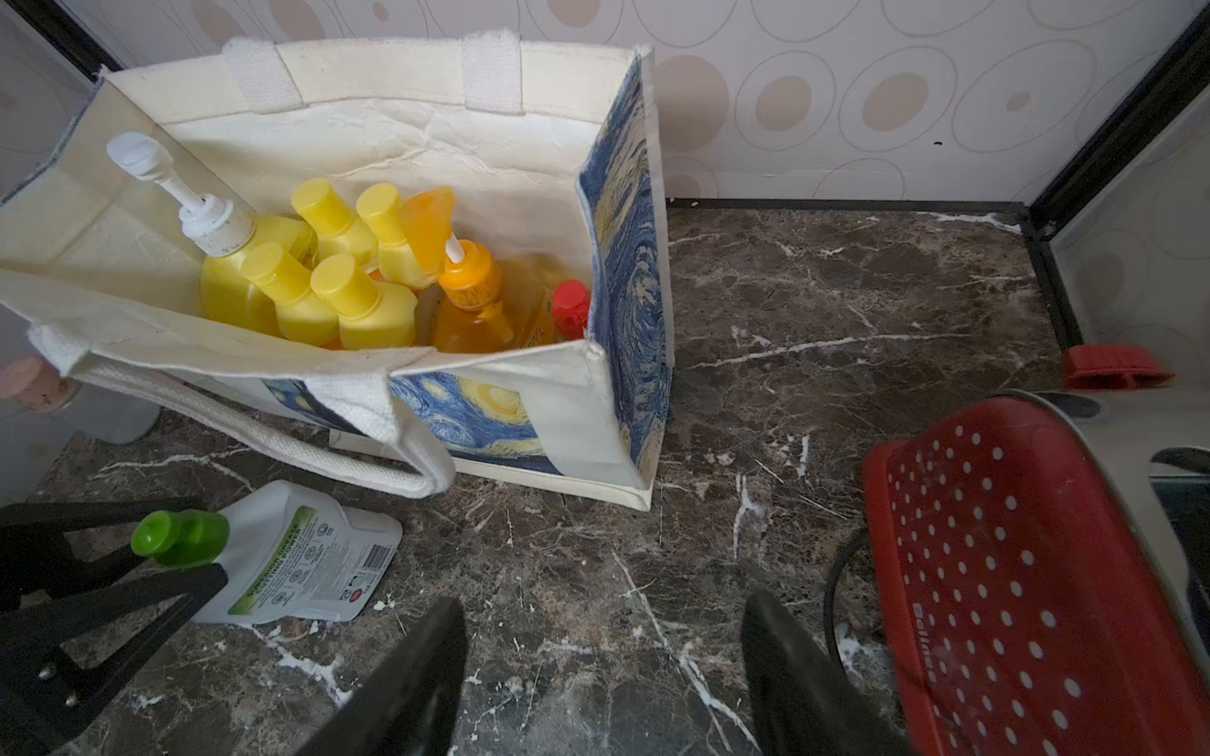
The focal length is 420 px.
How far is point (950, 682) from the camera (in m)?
0.255
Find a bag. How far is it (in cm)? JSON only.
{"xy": [498, 116], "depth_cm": 23.6}
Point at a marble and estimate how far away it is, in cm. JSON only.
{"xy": [854, 321], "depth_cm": 44.7}
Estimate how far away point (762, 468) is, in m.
0.395
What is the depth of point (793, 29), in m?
0.414
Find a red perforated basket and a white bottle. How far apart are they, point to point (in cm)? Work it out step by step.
Red perforated basket: at (1035, 639), depth ≈ 19.4 cm
White bottle: at (304, 555), depth ≈ 31.0 cm
Offset in the image plane ≈ 41.9 cm
Depth offset = 31.0 − 19.4 = 11.6 cm
Straight-line distance = √(offset in the image plane² + depth offset²) = √(41.9² + 11.6²) = 43.5 cm
